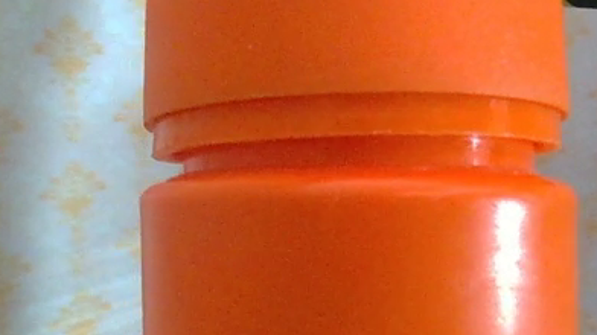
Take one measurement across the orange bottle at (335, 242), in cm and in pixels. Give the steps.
True size ≈ 4.6 cm
Endpoints: (143, 242), (574, 242)
Apparent size = 574 - 143 = 431 px
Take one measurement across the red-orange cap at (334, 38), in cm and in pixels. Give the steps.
True size ≈ 4.5 cm
Endpoints: (146, 44), (561, 32)
Apparent size = √((561 - 146)² + (44 - 32)²) = 415 px
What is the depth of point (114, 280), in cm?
59.1
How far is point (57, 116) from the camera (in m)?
0.508
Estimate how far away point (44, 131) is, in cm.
50.2
